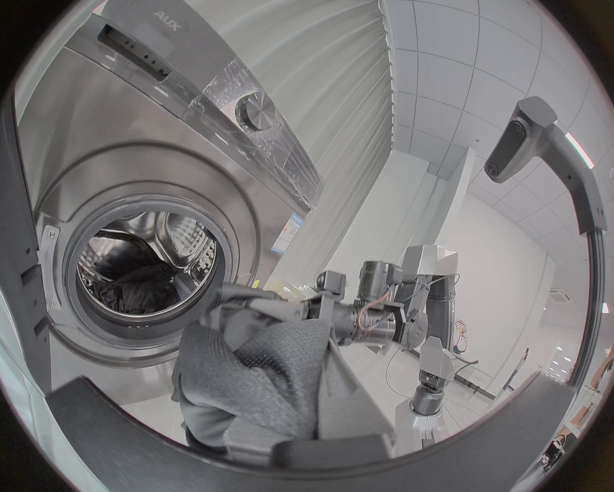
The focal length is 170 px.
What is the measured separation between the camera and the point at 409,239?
2268mm

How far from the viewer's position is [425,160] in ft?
7.450

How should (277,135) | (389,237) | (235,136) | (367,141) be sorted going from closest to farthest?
(235,136)
(277,135)
(367,141)
(389,237)

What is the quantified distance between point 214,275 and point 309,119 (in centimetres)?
105.4

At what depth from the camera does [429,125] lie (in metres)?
1.598

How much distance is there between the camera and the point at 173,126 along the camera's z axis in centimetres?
13.7

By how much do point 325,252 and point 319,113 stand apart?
5.695ft

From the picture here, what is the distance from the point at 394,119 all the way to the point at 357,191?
1.314m

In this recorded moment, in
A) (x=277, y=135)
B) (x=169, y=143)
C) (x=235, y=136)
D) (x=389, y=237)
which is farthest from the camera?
(x=389, y=237)

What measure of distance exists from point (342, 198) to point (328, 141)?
80.7cm

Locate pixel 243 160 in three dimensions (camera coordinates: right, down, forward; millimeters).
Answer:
(-101, -137, 237)

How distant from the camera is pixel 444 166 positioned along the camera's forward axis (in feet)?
6.741

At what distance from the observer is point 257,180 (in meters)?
0.279

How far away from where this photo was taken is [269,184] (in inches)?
11.96

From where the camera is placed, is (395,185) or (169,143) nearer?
(169,143)

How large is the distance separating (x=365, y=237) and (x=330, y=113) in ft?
6.092

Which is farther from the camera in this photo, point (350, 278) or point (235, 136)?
point (350, 278)

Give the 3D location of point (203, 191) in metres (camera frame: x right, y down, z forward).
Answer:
(-0.160, -0.085, 0.225)

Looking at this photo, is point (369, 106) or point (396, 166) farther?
point (396, 166)

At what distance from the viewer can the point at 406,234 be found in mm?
2286

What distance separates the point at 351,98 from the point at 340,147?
0.434m

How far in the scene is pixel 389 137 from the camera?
6.961 ft

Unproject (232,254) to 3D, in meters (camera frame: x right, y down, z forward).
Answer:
(-0.155, 0.018, 0.328)
